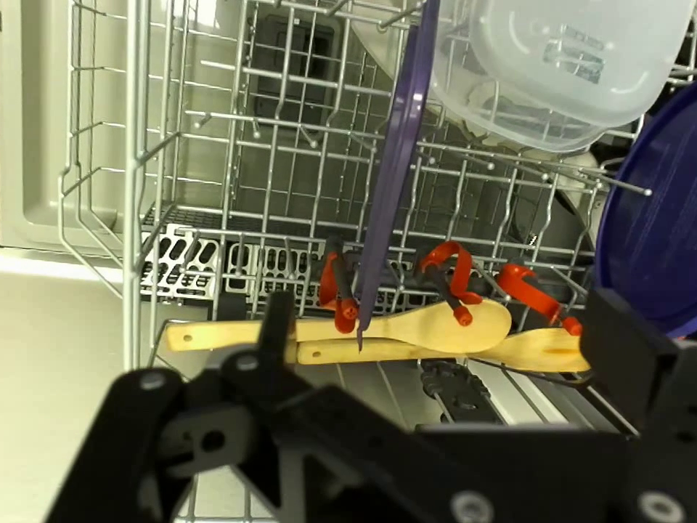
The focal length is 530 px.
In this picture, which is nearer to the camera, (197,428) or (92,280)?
(197,428)

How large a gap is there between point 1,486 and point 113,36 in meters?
0.54

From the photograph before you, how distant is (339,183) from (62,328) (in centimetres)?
43.5

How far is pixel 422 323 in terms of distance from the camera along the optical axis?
1.459 feet

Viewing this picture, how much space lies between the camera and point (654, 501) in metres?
0.07

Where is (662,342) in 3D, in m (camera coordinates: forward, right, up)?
(0.129, 0.076, -0.020)

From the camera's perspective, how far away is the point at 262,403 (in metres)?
0.10

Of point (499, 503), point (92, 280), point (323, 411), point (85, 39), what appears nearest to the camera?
point (499, 503)

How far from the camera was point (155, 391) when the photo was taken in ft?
0.34

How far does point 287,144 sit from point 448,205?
0.27m

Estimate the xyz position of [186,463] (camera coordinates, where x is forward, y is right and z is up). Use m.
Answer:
(0.111, -0.034, -0.042)

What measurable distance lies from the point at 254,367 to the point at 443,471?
0.05m

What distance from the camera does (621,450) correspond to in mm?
93

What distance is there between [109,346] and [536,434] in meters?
0.70

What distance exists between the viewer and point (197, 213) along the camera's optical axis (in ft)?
2.19

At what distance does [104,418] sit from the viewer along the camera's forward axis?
0.314ft

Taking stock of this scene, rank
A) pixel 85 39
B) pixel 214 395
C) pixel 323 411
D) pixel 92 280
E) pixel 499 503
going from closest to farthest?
pixel 499 503 → pixel 323 411 → pixel 214 395 → pixel 85 39 → pixel 92 280

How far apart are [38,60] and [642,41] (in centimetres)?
69.0

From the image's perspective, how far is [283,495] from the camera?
100 millimetres

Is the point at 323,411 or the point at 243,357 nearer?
the point at 323,411

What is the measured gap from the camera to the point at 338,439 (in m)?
0.09

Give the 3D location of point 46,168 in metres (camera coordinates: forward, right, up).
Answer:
(0.733, -0.418, 0.128)

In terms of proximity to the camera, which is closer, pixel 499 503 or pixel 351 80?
pixel 499 503
